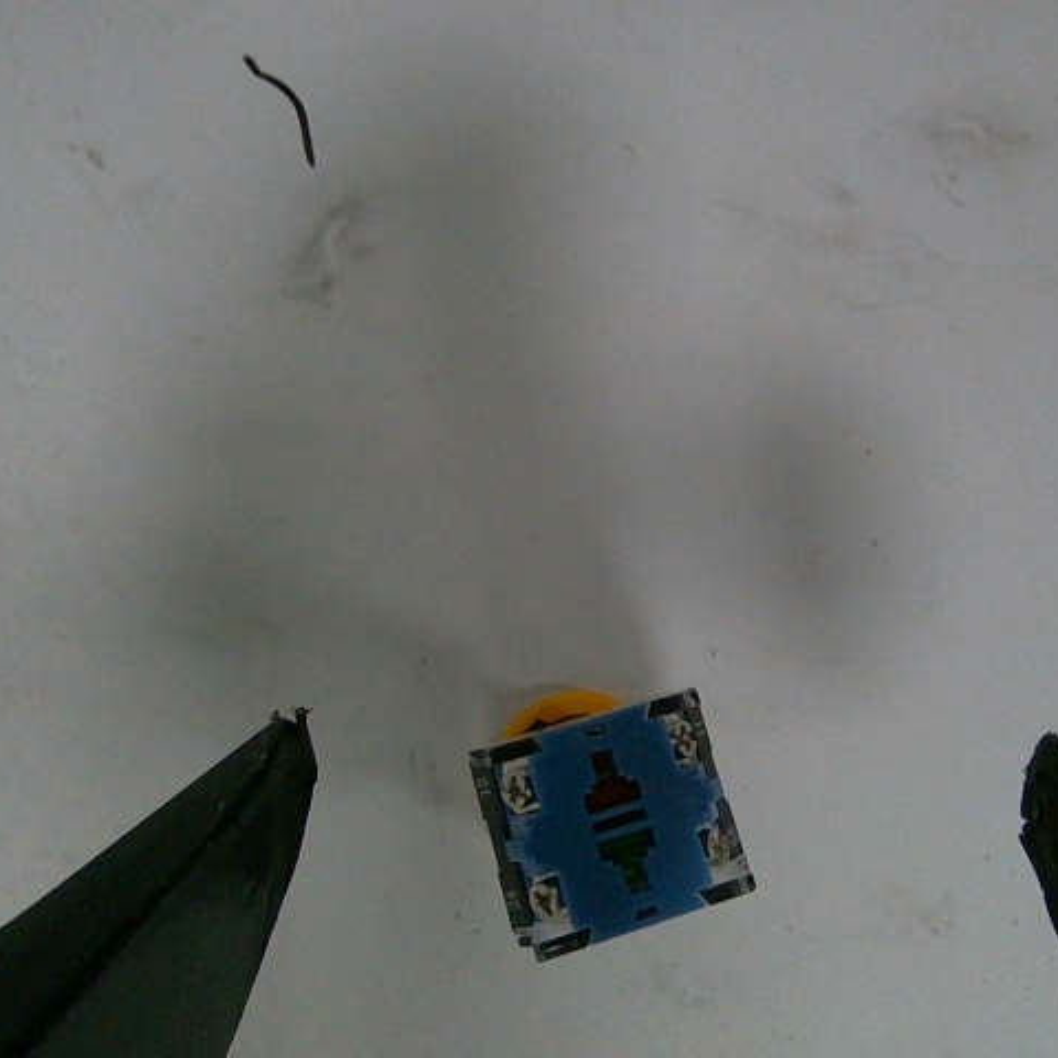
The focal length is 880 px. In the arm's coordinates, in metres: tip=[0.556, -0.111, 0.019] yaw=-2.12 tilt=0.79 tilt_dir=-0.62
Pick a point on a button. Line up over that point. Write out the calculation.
Button: pixel (613, 821)
Spot straight below the gripper: (627, 734)
Gap right in the image ≈ -0.002 m
Gap up in the image ≈ -0.012 m
Image right, in the arm's axes = (cos(yaw), sin(yaw)) = (cos(-2.12), sin(-2.12)) = (-0.522, -0.853)
Image up, in the arm's axes = (-sin(yaw), cos(yaw)) = (0.853, -0.522)
Move = gap right · image right + gap up · image up = -0.002 · (-0.522, -0.853) + (-0.012) · (0.853, -0.522) = (-0.009, 0.008) m
Target = tip + move = (0.556, -0.111) + (-0.009, 0.008) = (0.547, -0.103) m
Distance to move = √((-0.009)² + 0.008²) = 0.012 m
Lined up to begin with (within 0.02 m)? 0.012 < 0.02, so yes
